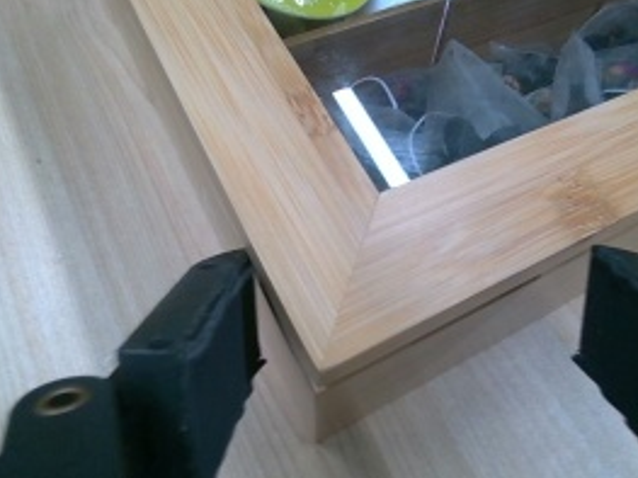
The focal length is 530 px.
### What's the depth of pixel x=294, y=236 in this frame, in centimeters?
9.1

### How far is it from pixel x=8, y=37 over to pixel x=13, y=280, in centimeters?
11.1

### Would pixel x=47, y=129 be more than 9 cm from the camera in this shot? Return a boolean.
True

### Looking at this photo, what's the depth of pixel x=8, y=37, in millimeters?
230

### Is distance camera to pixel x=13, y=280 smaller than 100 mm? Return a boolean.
False

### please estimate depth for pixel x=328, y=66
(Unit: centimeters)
14.0

